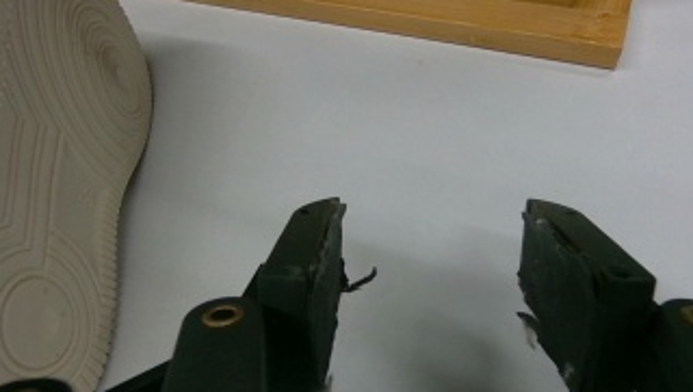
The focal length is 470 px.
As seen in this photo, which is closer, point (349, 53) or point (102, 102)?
point (102, 102)

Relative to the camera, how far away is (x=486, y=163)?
0.151 m

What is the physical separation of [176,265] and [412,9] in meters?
0.130

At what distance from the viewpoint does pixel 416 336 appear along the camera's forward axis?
124 mm

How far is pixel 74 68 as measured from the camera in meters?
0.144

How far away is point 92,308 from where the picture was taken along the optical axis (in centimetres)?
13.5

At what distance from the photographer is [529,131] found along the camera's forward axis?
15.5 cm

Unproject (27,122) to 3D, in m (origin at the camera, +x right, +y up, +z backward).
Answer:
(-0.077, 0.018, -0.122)

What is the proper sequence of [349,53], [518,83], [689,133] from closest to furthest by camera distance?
[689,133] → [518,83] → [349,53]

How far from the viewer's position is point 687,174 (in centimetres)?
13.4

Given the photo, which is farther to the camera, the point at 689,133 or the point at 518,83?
the point at 518,83

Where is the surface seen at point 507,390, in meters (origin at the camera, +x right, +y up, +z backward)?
(0.040, -0.048, -0.112)

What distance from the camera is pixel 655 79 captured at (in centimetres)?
15.8

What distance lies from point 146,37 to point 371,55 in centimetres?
10.9

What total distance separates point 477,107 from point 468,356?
88 millimetres

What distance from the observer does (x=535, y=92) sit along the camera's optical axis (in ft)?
0.538

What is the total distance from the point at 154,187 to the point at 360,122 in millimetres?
76

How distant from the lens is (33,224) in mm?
118

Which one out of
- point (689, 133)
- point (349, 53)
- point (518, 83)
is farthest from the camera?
point (349, 53)

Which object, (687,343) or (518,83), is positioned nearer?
(687,343)

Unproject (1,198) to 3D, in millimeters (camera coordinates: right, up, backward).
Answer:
(-74, -1, -109)

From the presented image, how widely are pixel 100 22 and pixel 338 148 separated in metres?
0.087
